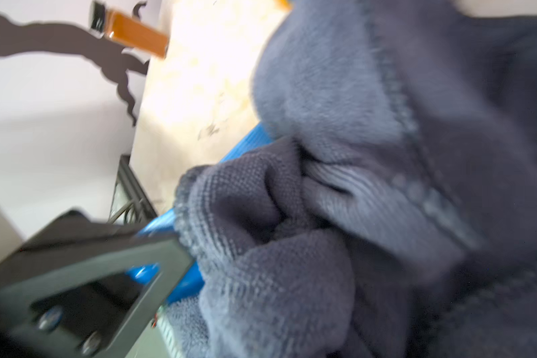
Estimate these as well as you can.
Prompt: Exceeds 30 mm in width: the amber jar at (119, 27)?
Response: Yes.

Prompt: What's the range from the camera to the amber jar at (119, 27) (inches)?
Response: 13.8

